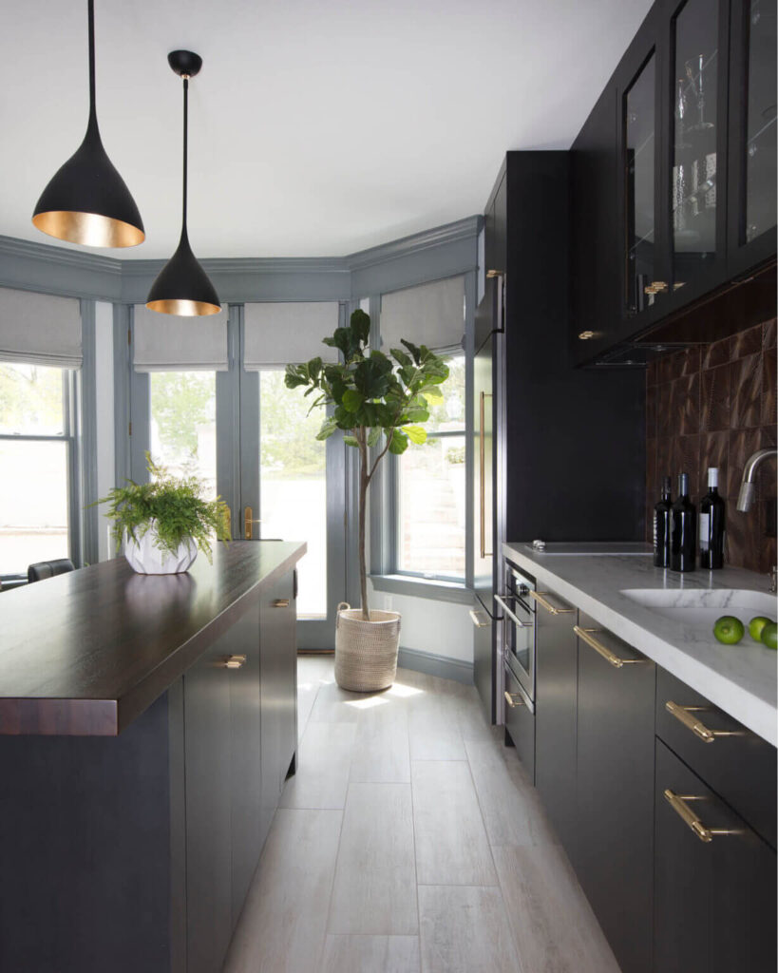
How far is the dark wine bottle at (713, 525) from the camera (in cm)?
219.9
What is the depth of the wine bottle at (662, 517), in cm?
228.9
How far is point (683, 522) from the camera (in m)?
2.21
